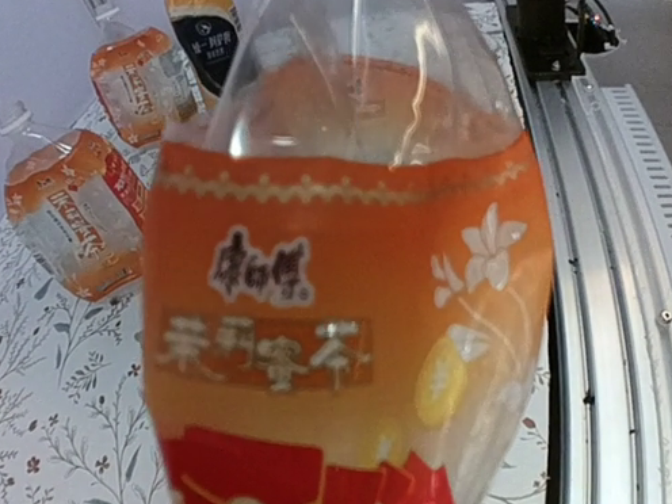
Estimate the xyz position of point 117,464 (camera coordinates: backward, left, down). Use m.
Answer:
(-0.294, 0.160, 0.161)

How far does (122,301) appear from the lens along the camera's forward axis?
0.397 m

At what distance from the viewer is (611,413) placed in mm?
238

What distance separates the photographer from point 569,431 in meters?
0.242

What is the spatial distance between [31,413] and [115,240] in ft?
0.595

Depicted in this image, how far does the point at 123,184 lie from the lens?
0.341 m

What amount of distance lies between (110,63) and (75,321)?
1.019 ft

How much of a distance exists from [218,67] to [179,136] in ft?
0.432

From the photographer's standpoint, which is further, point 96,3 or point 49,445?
point 96,3

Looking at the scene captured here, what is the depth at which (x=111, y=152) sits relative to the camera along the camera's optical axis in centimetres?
34.3

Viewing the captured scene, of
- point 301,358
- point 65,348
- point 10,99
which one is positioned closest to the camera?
point 301,358

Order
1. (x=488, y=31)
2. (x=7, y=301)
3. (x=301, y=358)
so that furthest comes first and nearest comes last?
1. (x=488, y=31)
2. (x=7, y=301)
3. (x=301, y=358)

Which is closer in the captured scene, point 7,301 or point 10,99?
point 7,301

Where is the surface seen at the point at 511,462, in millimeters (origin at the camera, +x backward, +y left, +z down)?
(-240, -103, 124)

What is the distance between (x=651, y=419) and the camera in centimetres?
22.7

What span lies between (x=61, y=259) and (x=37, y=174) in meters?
0.090

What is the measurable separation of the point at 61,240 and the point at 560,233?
16.20 inches

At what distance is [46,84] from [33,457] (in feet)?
2.121

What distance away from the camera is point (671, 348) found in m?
0.248

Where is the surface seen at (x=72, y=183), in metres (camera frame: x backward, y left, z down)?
(-0.324, 0.210, -0.053)

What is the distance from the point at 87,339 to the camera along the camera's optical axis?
37.9cm

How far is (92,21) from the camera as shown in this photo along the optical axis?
2.493 ft

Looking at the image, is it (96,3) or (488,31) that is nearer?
(488,31)
